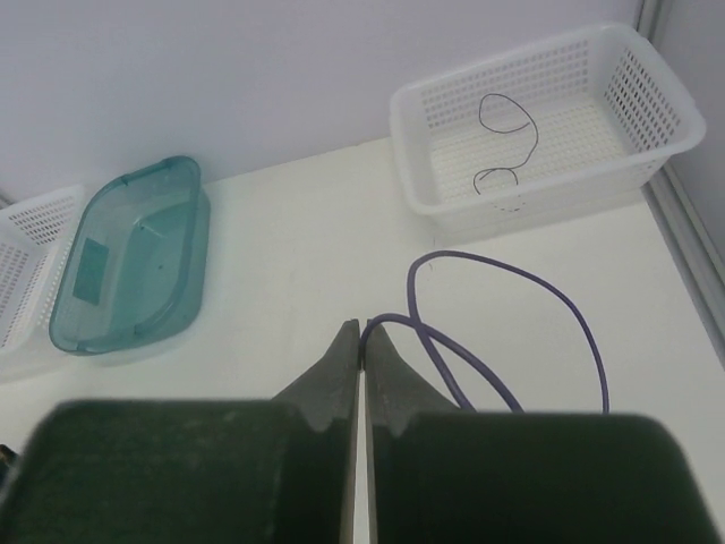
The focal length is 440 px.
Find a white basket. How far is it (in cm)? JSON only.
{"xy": [610, 108], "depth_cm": 71.4}
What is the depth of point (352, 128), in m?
0.80
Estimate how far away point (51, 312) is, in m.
0.70
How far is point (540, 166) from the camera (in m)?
0.69
